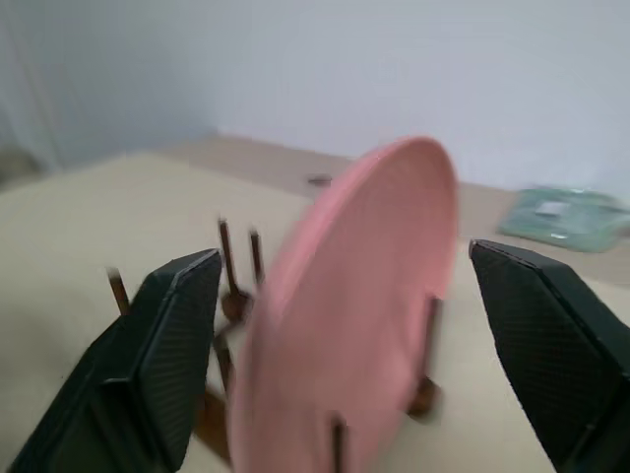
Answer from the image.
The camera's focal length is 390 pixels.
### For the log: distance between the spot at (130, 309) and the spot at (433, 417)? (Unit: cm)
Around 23.3 centimeters

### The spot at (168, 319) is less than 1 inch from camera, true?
No

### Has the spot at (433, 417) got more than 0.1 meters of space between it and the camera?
Yes

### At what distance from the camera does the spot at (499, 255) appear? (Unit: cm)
Around 8.8 centimeters

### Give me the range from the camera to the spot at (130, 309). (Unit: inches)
Around 2.7 inches

